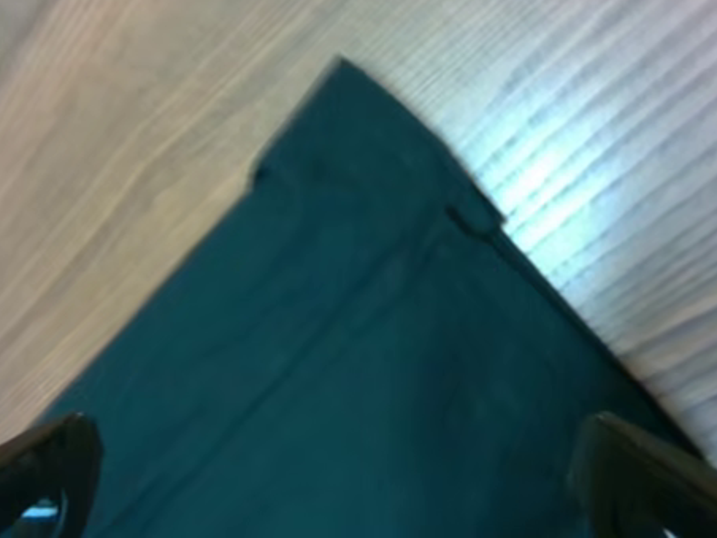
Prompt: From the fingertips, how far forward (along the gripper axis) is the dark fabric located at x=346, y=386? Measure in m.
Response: 0.131 metres

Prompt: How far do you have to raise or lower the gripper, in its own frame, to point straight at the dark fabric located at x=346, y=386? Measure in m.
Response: down: 0.095 metres

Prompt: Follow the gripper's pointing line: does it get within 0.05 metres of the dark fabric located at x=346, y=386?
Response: nope

